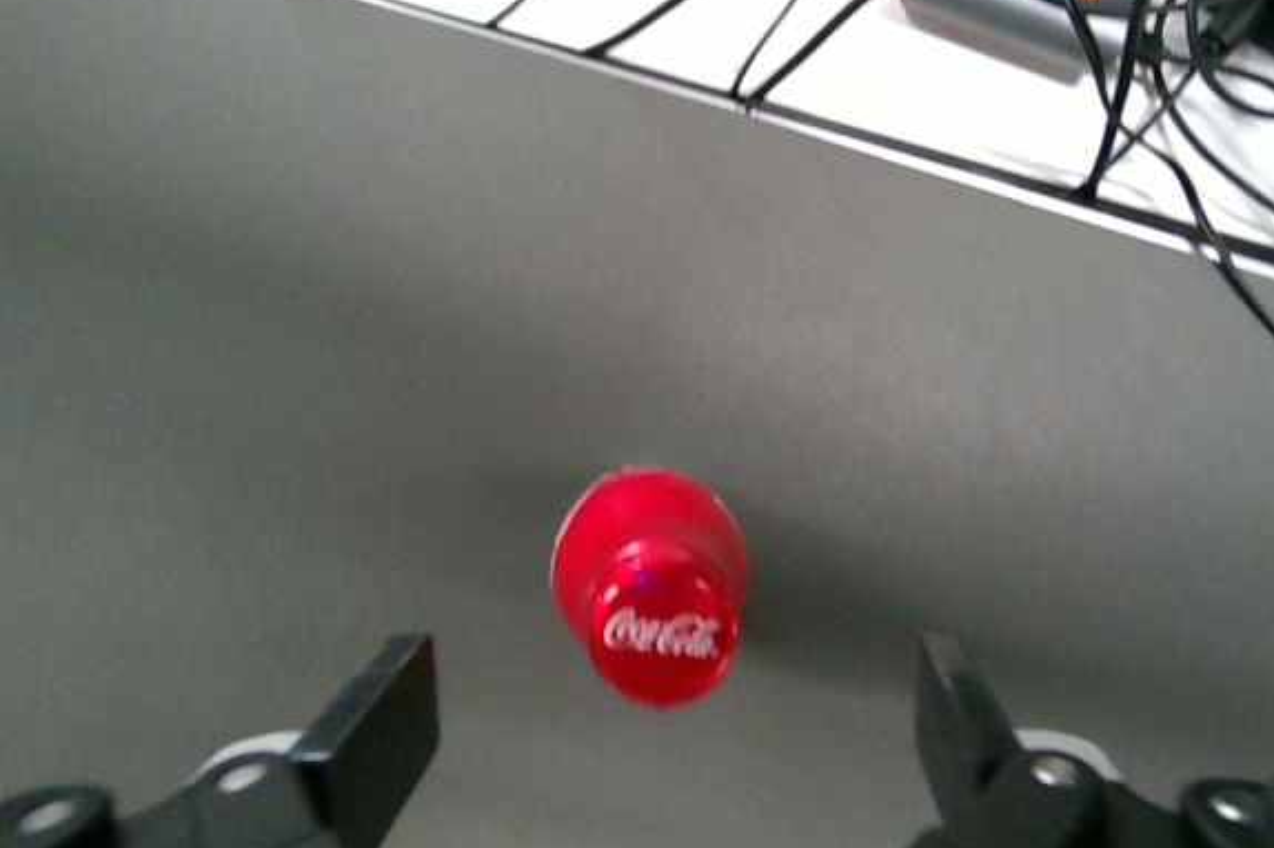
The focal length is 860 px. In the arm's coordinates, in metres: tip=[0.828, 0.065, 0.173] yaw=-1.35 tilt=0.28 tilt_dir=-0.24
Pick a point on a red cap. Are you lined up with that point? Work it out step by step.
Red cap: pixel (649, 551)
Where the gripper would land: (666, 652)
Error right in the picture ≈ -0.002 m
Error up in the picture ≈ 0.019 m
Picture right, in the arm's axes = (cos(yaw), sin(yaw)) = (cos(-1.35), sin(-1.35)) = (0.219, -0.976)
Picture up, in the arm's axes = (-sin(yaw), cos(yaw)) = (0.976, 0.219)
Move = error right × picture right + error up × picture up = -0.002 × (0.219, -0.976) + 0.019 × (0.976, 0.219) = (0.018, 0.006) m
Target = tip + move = (0.828, 0.065) + (0.018, 0.006) = (0.846, 0.071) m
Distance to move = √(0.018² + 0.006²) = 0.019 m
Lined up (within 0.02 m)? 0.019 < 0.02, so yes
